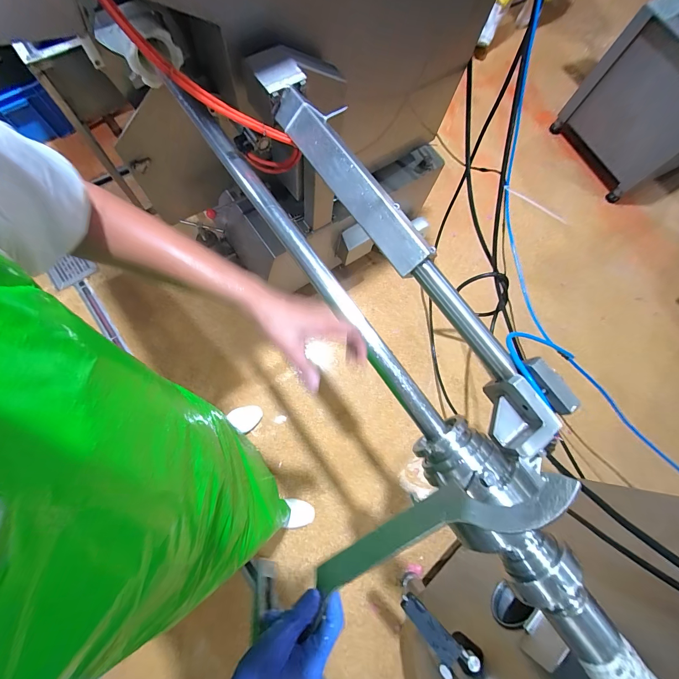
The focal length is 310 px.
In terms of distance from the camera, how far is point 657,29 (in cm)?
136.2

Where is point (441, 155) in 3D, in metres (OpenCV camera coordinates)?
(0.419, -0.755, 1.293)

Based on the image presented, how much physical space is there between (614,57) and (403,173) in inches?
49.60

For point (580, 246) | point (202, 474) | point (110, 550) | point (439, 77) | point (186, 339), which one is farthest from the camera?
point (580, 246)

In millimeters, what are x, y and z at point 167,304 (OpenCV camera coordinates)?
(-851, -171, 1554)

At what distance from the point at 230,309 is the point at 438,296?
3.944 feet

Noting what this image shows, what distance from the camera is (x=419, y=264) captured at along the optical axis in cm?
50.6

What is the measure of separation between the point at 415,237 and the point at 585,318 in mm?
1580

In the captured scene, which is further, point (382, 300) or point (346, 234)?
point (382, 300)

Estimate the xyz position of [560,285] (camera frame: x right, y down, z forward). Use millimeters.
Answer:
(1132, -278, 1608)

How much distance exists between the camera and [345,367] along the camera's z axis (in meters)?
1.503

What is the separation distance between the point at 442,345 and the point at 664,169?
1470 millimetres

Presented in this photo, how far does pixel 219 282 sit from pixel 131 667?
165.4 centimetres

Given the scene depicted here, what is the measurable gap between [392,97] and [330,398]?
1181mm

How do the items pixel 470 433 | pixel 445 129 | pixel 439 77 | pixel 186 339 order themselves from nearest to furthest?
pixel 470 433 → pixel 439 77 → pixel 186 339 → pixel 445 129

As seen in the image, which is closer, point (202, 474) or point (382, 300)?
point (202, 474)

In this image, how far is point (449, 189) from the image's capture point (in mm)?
1627

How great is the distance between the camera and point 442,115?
1.125m

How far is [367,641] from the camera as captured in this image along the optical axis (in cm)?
120.5

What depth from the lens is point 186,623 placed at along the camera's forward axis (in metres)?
1.307

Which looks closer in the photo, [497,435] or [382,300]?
[497,435]

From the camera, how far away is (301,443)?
1390 mm

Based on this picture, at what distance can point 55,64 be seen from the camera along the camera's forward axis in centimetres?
94.9
